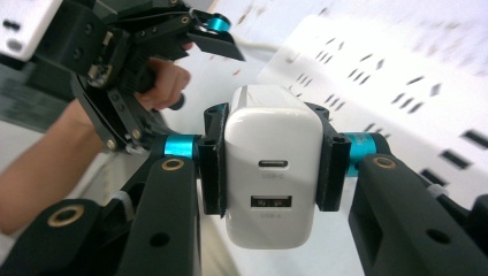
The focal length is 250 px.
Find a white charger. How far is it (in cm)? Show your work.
Position in the image: (273, 125)
Edges: (227, 167), (318, 167)
Span in the image = 318 - 227 = 91 px
Real span: about 3.2 cm
Depth = focal length * real span / span in the image = 250 * 3.2 / 91 = 8.8 cm
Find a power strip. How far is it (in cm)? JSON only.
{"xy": [401, 94], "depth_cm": 15.7}
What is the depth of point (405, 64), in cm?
16.2
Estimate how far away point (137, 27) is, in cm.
19.0
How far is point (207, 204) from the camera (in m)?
0.091
